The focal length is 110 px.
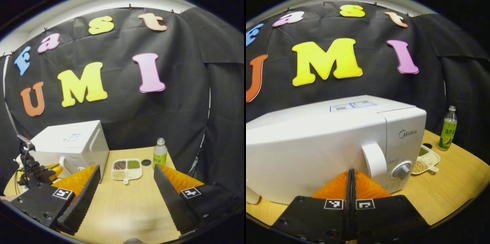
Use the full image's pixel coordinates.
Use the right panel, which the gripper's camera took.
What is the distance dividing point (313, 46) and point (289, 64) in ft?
0.512

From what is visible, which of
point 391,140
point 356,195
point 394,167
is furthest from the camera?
point 394,167

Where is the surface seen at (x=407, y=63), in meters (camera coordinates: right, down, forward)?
(0.248, -0.393, 0.531)

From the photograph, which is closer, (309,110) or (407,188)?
(309,110)

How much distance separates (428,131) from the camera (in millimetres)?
531

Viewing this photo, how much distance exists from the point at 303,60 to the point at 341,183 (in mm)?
543

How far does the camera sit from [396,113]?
0.431 feet

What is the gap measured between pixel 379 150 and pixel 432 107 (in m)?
0.731

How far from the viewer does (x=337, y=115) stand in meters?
0.134

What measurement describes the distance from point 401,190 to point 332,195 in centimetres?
23.3

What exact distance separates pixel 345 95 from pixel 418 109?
392mm

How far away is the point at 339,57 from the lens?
418 millimetres

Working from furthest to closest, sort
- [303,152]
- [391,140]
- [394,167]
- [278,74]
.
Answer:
[278,74] > [394,167] > [391,140] > [303,152]

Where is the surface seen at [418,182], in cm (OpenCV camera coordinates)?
(15.3, 19.3, 23.9)

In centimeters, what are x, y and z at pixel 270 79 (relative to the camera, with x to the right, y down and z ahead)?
(-43.7, -23.2, 30.4)

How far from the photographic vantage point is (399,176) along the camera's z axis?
0.523 feet

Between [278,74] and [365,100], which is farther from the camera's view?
[278,74]

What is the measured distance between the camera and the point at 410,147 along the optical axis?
14.7cm

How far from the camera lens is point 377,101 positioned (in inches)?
8.16

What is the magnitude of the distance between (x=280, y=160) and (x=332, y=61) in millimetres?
497

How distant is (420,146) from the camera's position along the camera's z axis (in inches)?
6.20

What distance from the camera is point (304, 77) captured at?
1.252 ft

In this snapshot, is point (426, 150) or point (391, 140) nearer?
point (391, 140)
